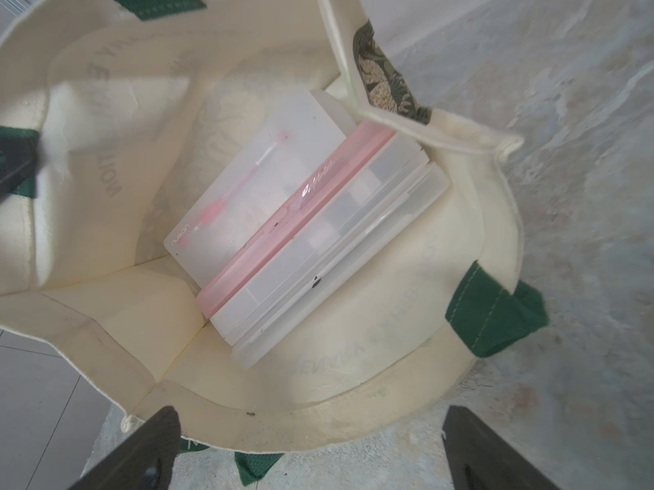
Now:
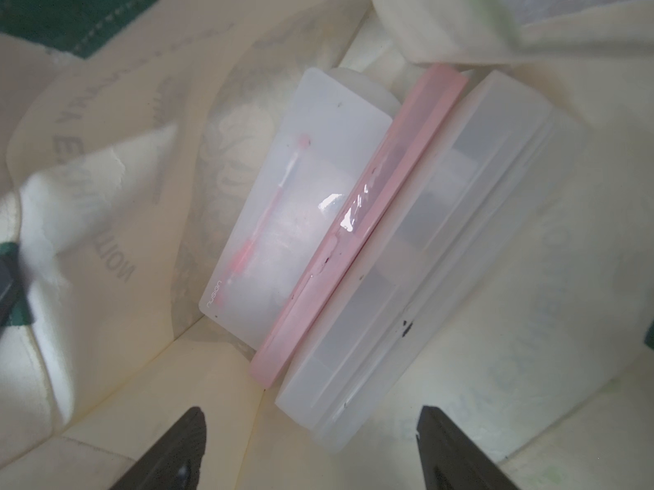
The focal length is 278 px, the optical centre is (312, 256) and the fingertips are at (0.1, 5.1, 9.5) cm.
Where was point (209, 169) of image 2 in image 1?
[203, 131]
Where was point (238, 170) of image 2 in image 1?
[225, 140]
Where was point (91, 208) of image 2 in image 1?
[104, 126]
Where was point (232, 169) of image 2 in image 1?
[221, 138]
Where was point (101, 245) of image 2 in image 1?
[102, 158]
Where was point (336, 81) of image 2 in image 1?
[316, 101]
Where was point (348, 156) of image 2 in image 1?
[309, 156]
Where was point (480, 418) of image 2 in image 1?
[354, 360]
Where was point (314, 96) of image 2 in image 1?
[298, 105]
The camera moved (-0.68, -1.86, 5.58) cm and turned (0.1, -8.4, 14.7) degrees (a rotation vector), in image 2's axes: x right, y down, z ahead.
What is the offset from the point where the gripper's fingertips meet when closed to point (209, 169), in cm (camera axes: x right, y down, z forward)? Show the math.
Same point in image 1: (203, 131)
Lens distortion: small, but non-square pixels can throw off triangulation
Depth by eye ≈ 22.3 cm
Right of the camera ≈ -8.2 cm
Down from the camera ≈ -6.6 cm
Offset = (right, down, depth) - fingertips = (-8.2, -6.6, 22.3) - (0.1, 5.1, 9.5) = (-8.3, -11.7, 12.8) cm
Between the fingers? no
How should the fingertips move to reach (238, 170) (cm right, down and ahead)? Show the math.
Same point in image 1: (225, 140)
Lens distortion: small
With the camera's turn undone = (225, 140) rotated by (-0.1, 8.4, -14.7) degrees = (243, 165)
Disparity in x = 243 - 238 = 5 px, too small to triangulate
Depth by eye ≈ 23.2 cm
Right of the camera ≈ -6.2 cm
Down from the camera ≈ -6.7 cm
Offset = (right, down, depth) - fingertips = (-6.2, -6.7, 23.2) - (0.1, 5.1, 9.5) = (-6.3, -11.8, 13.7) cm
Between the fingers? no
